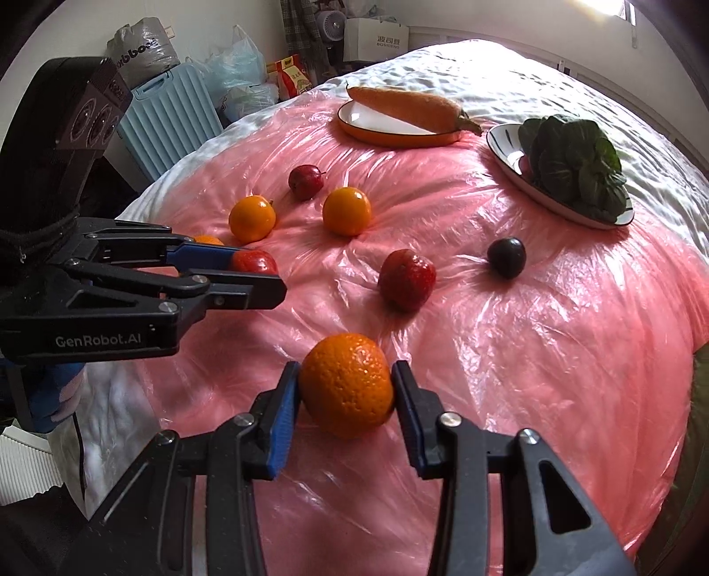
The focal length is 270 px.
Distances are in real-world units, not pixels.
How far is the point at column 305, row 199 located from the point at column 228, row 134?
10.2 inches
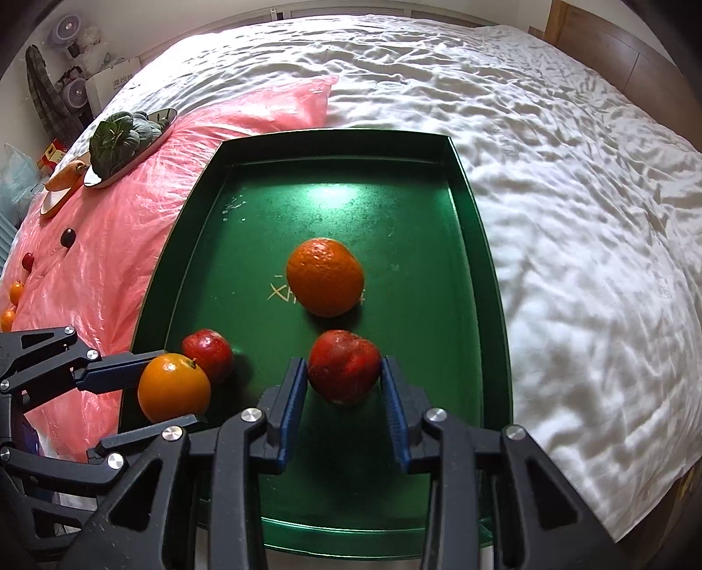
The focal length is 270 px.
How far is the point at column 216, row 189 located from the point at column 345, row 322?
6.8 inches
